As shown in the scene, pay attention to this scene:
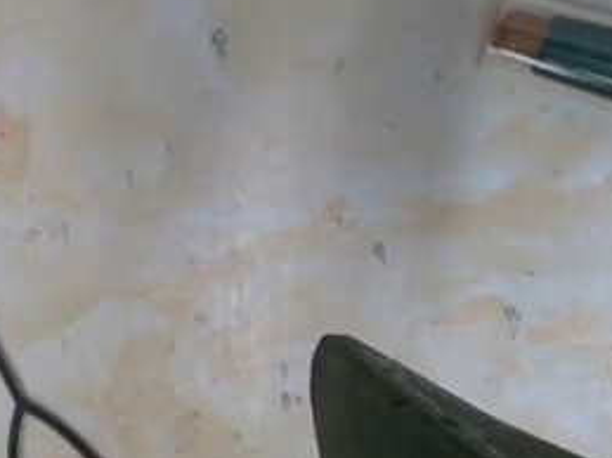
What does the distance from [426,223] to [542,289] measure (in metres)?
0.026

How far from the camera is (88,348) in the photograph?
9.70 inches

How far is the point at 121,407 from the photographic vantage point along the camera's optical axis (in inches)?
9.83

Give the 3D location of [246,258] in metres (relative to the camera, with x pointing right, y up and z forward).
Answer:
(-0.014, -0.007, 0.235)

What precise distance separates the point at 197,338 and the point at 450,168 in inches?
2.69

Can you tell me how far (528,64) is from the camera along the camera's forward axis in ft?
0.674

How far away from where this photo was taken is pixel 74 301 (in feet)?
0.799

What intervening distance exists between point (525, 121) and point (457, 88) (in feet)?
0.048

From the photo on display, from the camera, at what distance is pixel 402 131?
223 millimetres

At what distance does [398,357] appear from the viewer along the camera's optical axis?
23.7 centimetres

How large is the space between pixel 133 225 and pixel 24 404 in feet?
0.188

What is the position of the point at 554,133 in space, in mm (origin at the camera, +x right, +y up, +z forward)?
(47, 19, 220)

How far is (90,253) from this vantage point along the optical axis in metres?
0.239

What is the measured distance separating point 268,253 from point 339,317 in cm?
2.1

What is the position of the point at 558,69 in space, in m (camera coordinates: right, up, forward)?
(0.044, 0.029, 0.204)

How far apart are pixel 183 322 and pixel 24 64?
0.071 metres

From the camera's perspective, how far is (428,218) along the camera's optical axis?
228 millimetres

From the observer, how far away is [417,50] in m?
0.218
